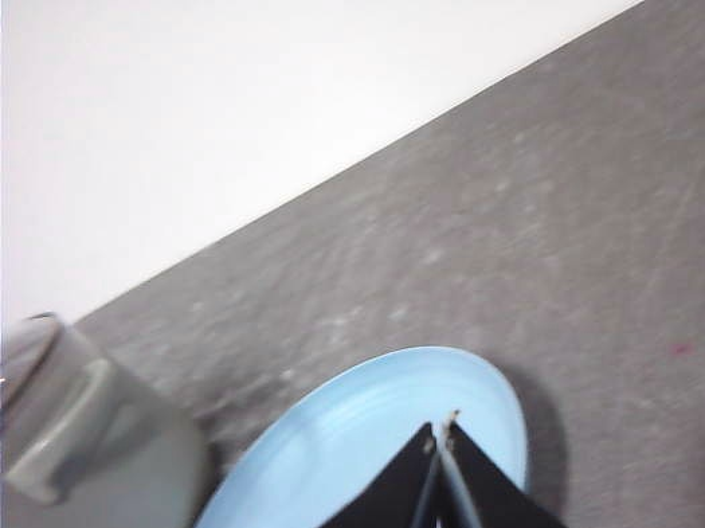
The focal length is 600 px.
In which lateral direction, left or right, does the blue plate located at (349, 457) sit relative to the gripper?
left

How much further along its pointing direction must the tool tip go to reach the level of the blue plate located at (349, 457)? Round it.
7 inches

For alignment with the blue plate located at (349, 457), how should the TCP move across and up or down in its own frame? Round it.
2 inches to the left; 5 inches down

